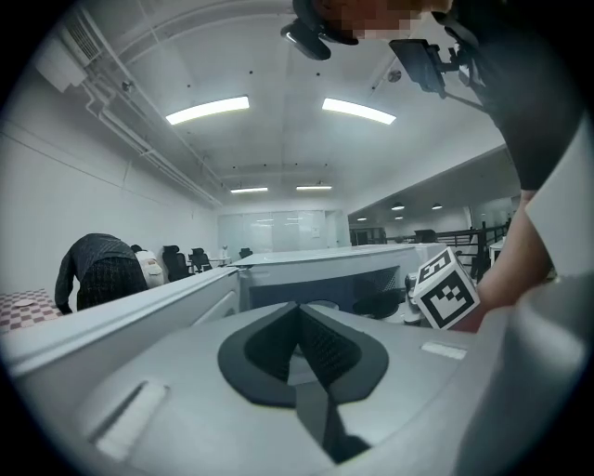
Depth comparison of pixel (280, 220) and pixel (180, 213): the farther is pixel (280, 220).
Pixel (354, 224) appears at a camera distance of 5.92 m.
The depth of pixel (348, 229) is 5.83 m.
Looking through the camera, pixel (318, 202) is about 5.85 m away.
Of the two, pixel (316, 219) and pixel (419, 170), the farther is pixel (316, 219).
